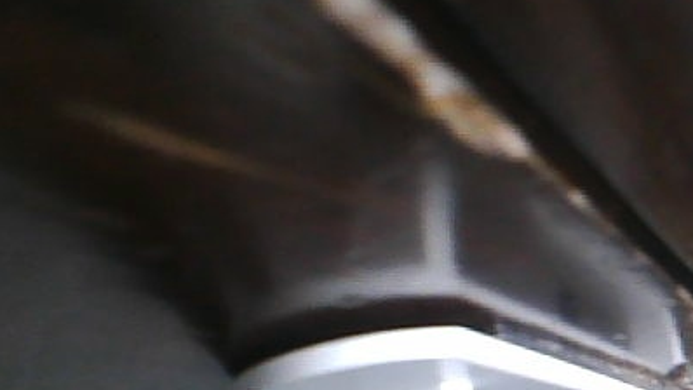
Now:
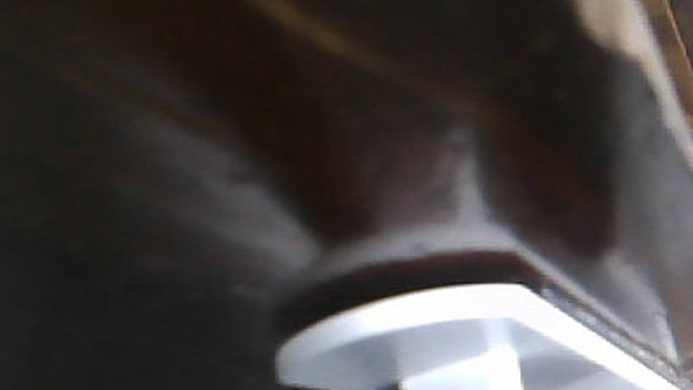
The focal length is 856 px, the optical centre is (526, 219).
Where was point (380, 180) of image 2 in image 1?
moved
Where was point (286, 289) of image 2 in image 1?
moved
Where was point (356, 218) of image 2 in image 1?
moved
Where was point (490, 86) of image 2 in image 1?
moved
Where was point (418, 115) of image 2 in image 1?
moved
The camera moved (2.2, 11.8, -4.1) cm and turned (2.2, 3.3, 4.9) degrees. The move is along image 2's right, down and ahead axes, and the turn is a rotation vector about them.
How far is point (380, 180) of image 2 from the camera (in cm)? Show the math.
Same point in image 1: it moved, so can't triangulate
Estimated depth ≈ 7.0 cm
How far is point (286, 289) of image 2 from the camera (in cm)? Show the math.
Same point in image 1: it moved, so can't triangulate
Estimated depth ≈ 8.2 cm
